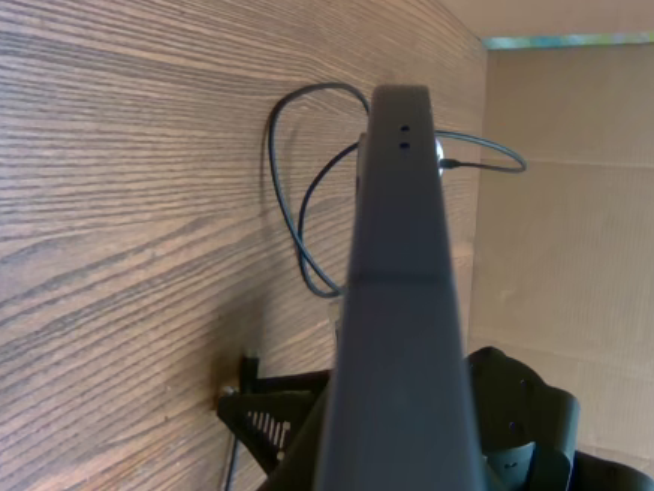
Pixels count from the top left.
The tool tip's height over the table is 197 millimetres.
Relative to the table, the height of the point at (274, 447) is 54 millimetres.
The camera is 237 millimetres above the table.
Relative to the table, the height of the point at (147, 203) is 0 millimetres.
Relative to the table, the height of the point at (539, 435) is 220 millimetres.
